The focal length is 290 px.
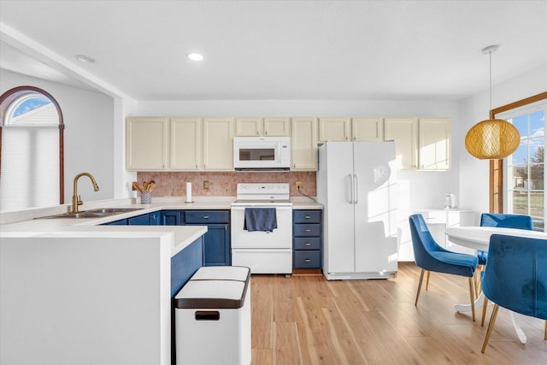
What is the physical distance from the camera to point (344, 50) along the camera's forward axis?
2609 millimetres

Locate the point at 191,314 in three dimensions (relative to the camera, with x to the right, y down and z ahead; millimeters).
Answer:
(-382, 614, 1323)

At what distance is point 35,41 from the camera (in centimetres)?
246

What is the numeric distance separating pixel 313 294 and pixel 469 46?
9.16ft

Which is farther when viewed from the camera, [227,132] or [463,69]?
[227,132]

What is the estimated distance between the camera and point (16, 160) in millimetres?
3930

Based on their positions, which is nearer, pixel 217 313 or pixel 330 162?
pixel 217 313

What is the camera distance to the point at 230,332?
1.33 meters

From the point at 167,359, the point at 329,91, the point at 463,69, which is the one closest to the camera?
the point at 167,359

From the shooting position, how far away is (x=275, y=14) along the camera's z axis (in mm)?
2057

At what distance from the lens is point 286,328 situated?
232cm

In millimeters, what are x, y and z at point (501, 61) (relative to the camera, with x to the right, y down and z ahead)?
(2283, -1217, 2861)

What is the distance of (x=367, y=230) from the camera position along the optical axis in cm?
345

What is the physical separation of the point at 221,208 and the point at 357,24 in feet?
8.13

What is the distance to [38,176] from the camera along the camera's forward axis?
13.1ft

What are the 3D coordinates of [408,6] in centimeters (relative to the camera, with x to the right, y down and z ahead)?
(94, -122, 197)

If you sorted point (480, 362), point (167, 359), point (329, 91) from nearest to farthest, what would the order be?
point (167, 359) → point (480, 362) → point (329, 91)

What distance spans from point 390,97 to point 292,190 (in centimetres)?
192

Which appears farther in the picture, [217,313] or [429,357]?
[429,357]

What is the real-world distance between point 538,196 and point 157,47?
13.7 ft

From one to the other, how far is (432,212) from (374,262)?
116cm

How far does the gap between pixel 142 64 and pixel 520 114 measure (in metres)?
4.25

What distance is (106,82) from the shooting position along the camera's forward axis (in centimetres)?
346
